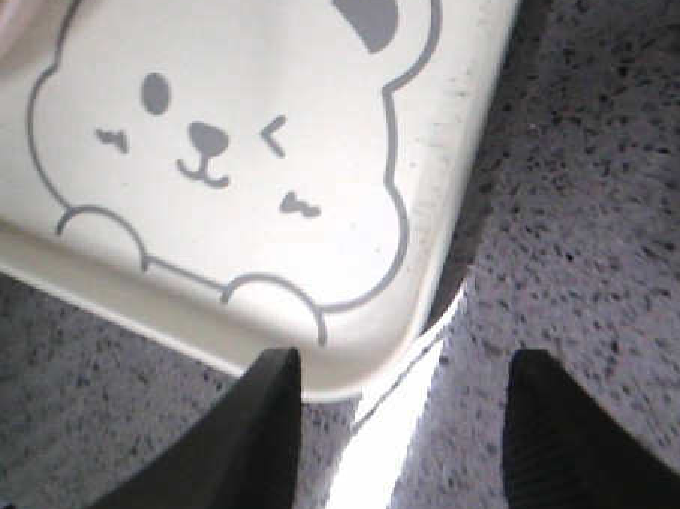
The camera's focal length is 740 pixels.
(1) Are my fingertips within 6.2 centimeters of the tray?
Solution: no
